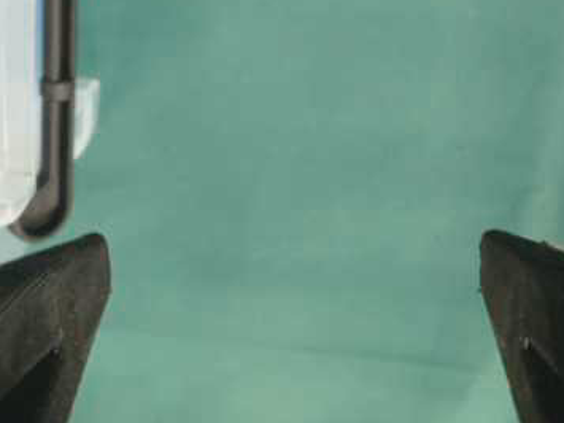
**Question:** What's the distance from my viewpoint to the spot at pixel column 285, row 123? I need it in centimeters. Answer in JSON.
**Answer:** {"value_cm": 40.1}

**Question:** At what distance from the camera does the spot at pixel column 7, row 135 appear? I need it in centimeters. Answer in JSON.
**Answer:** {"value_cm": 23.6}

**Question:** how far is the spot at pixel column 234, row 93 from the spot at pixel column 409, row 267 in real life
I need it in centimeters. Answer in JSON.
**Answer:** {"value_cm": 10.3}

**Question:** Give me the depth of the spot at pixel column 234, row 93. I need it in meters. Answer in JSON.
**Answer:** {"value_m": 0.397}

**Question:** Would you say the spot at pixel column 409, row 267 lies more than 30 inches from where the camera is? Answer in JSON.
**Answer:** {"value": false}

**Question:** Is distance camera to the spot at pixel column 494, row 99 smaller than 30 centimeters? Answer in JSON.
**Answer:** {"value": false}

